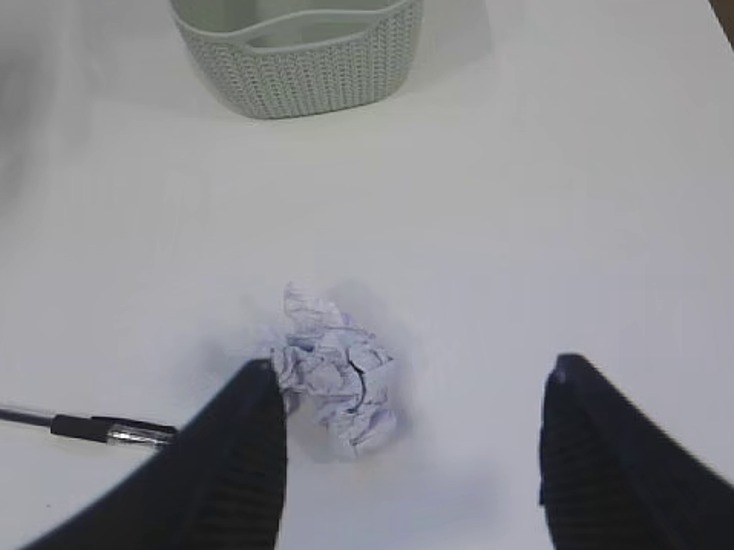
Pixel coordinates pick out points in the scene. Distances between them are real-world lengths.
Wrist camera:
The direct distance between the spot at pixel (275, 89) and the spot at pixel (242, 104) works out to 33 millimeters.
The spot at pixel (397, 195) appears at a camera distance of 462 millimeters.
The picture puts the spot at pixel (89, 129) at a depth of 505 millimeters.
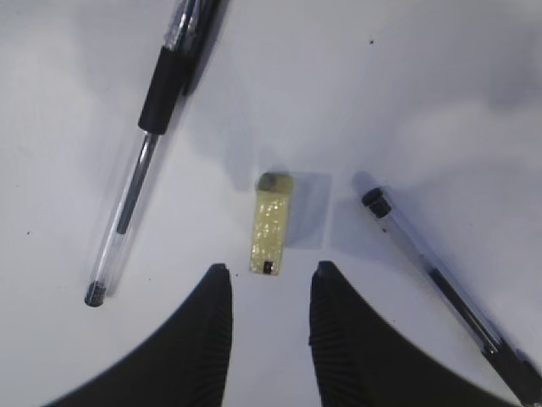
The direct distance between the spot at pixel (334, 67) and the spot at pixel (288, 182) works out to 44 millimeters.
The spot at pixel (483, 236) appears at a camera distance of 159 millimeters.
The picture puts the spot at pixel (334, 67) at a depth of 145 millimeters.
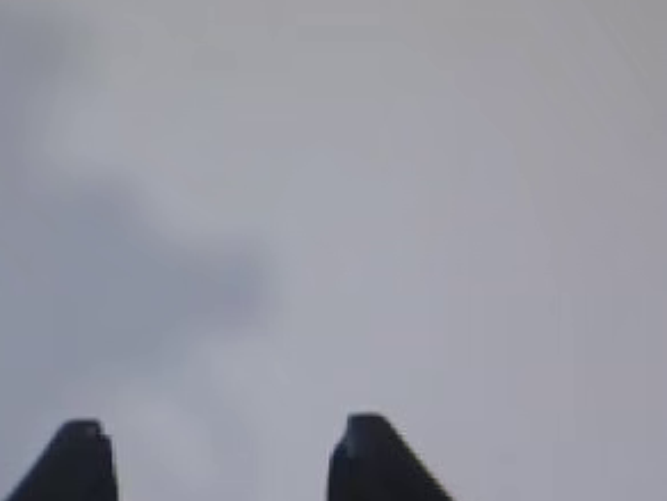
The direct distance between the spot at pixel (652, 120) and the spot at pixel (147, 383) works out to 216 millimeters.
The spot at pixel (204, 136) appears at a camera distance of 402 millimeters.
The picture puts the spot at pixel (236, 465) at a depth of 378 millimeters.
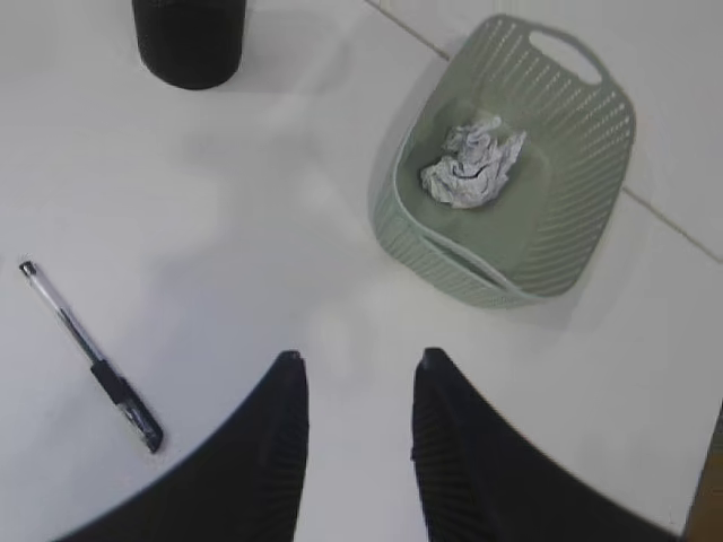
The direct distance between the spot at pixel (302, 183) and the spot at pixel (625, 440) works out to 332 millimeters.
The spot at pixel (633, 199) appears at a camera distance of 531 millimeters.
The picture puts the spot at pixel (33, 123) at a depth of 401 millimeters.
